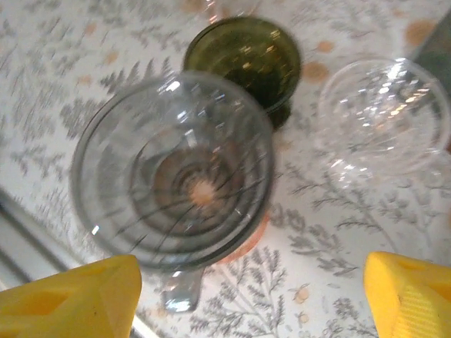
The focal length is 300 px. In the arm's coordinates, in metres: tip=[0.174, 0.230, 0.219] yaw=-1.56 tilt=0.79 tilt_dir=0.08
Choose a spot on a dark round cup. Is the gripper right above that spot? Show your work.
Dark round cup: at (247, 50)
Spot straight below the gripper: (265, 264)
Offset right in the picture ≈ -0.010 m
Offset up in the picture ≈ 0.201 m
Picture right, in the arm's axes = (cos(yaw), sin(yaw)) = (cos(-1.56), sin(-1.56)) = (0.011, -1.000)
Picture up, in the arm's axes = (-sin(yaw), cos(yaw)) = (1.000, 0.011)
Move = offset right × picture right + offset up × picture up = -0.010 × (0.011, -1.000) + 0.201 × (1.000, 0.011) = (0.201, 0.012) m
Target = tip + move = (0.174, 0.230) + (0.201, 0.012) = (0.375, 0.242) m
Length of the move = √(0.201² + 0.012²) = 0.201 m
Lined up (within 0.02 m)? 0.201 ≥ 0.02, so no
